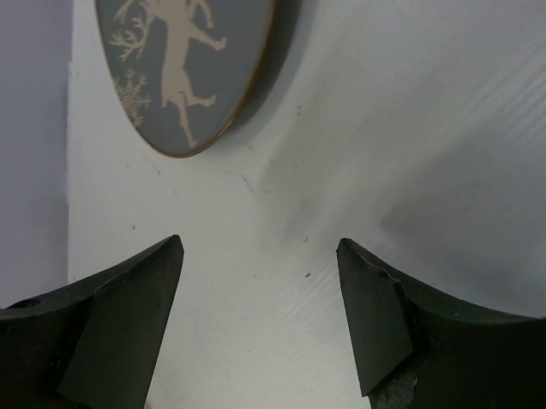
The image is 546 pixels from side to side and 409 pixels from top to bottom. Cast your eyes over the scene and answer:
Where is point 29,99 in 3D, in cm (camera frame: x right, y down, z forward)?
(-35.1, -15.9, 47.5)

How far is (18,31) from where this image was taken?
0.41m

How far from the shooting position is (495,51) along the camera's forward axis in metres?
0.11

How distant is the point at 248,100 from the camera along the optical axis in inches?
7.64

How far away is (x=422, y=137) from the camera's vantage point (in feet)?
0.42

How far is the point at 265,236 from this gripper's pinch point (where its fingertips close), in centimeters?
6.2

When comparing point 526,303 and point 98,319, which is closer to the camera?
point 98,319

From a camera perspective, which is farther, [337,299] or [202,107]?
[202,107]

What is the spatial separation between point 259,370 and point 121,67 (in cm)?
26.8

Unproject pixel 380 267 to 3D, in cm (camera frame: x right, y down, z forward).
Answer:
(3.4, 1.8, 10.4)

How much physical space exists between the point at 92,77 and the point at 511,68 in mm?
408

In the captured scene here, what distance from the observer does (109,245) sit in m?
0.47

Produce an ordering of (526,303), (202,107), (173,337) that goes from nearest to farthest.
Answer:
(526,303) < (202,107) < (173,337)

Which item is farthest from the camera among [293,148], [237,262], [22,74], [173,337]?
[22,74]

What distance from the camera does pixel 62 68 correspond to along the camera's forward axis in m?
0.47

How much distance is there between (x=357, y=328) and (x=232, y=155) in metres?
0.14

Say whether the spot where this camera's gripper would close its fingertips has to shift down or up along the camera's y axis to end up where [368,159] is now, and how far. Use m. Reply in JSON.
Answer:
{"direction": "up", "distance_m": 0.038}

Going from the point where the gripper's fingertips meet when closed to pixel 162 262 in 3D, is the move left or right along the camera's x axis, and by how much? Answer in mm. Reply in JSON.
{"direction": "left", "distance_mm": 34}

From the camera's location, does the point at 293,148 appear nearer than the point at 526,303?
No

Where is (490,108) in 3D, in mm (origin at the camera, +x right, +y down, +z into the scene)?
(72, -34, 110)

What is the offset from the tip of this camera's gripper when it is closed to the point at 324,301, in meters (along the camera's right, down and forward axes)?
(0.035, 0.035, 0.037)

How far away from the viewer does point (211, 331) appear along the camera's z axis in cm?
30.0

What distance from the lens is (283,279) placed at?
20.9cm

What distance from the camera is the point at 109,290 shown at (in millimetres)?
85

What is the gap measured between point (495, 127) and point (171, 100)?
20.4 centimetres

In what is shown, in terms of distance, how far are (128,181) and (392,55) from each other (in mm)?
316

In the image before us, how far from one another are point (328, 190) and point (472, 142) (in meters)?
0.07
